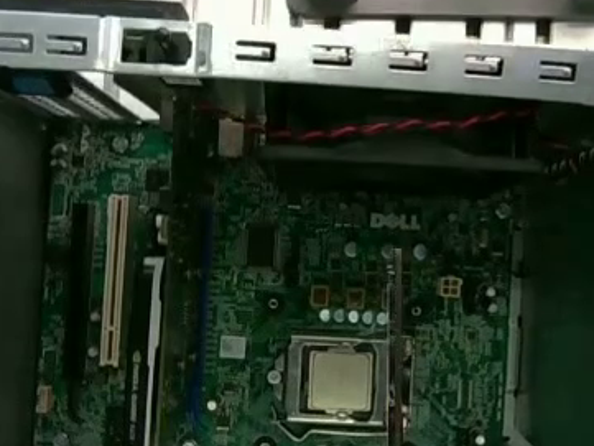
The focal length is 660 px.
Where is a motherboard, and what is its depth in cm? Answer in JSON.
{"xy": [282, 395], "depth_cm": 34.0}
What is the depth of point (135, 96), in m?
0.26
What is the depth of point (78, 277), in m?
0.33
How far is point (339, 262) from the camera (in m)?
0.34
